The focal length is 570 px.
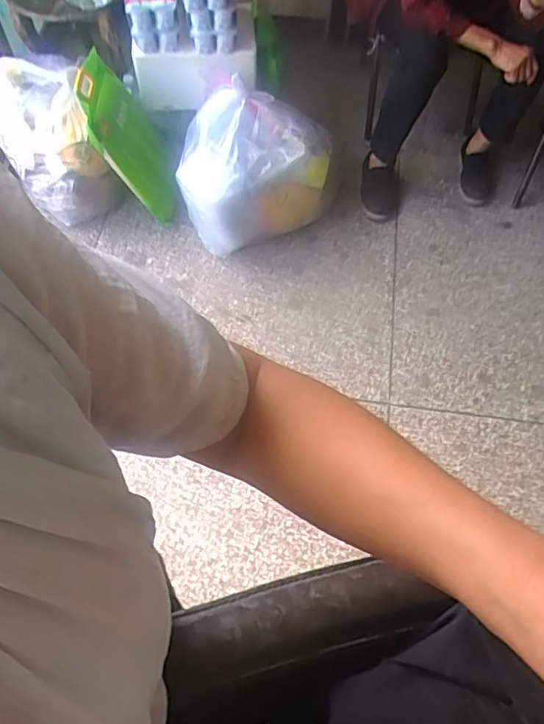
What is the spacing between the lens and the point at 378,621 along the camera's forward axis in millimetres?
464

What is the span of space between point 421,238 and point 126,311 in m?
1.420

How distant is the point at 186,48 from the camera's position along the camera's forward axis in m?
1.490

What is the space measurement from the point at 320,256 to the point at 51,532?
1.487m

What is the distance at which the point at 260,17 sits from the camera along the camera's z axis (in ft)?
5.207

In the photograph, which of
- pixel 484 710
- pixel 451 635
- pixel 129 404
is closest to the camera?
pixel 129 404

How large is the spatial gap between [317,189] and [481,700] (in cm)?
141.1

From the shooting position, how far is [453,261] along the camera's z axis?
159.0 cm

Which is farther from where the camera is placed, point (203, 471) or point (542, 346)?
point (542, 346)

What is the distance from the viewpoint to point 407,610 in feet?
1.538

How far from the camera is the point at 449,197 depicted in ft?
5.758

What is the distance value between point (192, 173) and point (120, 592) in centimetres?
142.6

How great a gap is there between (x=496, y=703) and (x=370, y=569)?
131 mm

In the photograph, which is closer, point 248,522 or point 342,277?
point 248,522

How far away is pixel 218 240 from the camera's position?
1617 millimetres

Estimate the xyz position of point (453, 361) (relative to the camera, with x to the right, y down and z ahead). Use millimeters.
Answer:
(487, -1, 1529)

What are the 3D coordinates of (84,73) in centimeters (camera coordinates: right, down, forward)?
(-47.9, -73.8, 145.7)

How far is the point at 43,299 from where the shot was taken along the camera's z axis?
0.229 m

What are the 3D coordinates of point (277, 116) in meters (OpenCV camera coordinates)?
(0.014, -0.631, 1.466)

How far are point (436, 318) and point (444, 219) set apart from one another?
0.372 metres

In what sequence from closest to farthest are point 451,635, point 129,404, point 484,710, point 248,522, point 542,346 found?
1. point 129,404
2. point 484,710
3. point 451,635
4. point 248,522
5. point 542,346

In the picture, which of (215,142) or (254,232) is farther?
(254,232)

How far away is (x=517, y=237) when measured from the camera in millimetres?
1711
